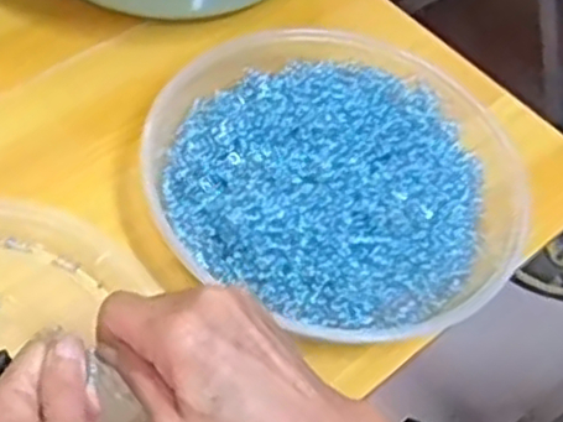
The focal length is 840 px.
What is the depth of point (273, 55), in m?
0.509
